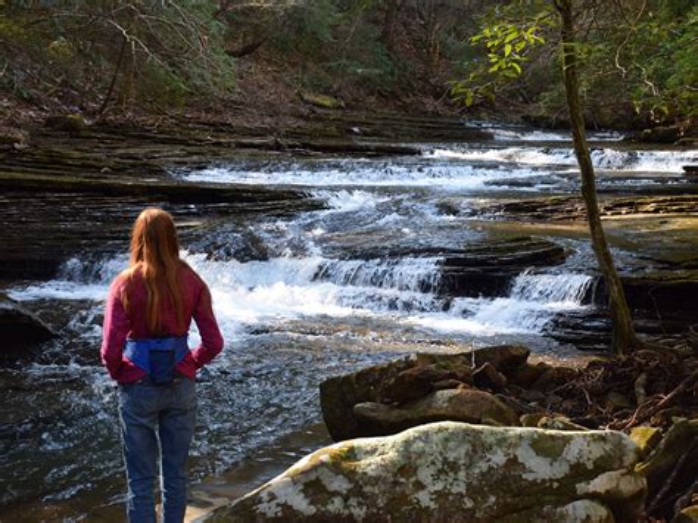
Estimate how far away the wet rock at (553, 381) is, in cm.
643.0
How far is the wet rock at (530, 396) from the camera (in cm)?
608.2
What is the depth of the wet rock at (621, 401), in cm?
577.1
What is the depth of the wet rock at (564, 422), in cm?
455.5
